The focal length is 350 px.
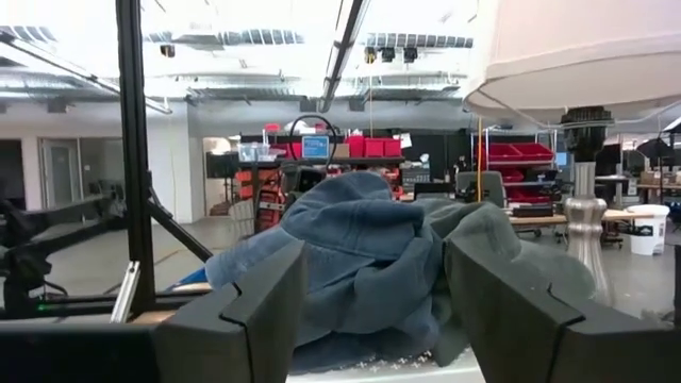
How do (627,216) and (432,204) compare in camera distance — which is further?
(627,216)

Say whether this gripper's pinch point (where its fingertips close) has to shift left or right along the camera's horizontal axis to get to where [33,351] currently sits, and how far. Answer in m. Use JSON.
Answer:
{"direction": "left", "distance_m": 0.042}

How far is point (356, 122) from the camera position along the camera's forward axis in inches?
210.01

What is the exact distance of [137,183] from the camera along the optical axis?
699 millimetres

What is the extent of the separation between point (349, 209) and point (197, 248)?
0.55m

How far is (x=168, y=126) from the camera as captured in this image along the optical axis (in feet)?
16.52

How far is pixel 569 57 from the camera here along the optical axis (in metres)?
0.28

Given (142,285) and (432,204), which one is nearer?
(432,204)

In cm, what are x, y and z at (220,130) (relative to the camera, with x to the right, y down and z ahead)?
(-186.5, -97.6, 524.3)

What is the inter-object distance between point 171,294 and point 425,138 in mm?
4974

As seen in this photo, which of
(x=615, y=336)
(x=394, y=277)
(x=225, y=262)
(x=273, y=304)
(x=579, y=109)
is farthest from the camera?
(x=579, y=109)

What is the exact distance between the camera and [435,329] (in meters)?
0.24

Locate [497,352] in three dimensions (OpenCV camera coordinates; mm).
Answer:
(35, 36, 78)

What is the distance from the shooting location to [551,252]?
13.10 inches

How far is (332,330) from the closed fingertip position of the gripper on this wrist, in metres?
0.16

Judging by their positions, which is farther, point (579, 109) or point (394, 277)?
point (579, 109)

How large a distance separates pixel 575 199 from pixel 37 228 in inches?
38.43

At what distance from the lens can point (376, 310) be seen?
0.773ft

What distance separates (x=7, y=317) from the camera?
2.263 ft

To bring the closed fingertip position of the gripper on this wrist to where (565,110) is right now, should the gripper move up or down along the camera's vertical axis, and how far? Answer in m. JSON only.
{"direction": "up", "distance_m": 0.108}

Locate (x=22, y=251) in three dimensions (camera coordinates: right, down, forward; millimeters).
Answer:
(-646, 116, 687)

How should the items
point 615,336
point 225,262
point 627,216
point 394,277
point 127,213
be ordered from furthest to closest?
point 627,216, point 127,213, point 225,262, point 394,277, point 615,336

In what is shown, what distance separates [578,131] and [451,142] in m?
5.25

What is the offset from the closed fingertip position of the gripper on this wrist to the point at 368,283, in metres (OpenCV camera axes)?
(0.007, 0.043, 0.128)

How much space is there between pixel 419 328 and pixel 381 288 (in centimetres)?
3.7

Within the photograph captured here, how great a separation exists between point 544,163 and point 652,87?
5631 mm

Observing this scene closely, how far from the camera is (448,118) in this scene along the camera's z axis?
17.877 ft
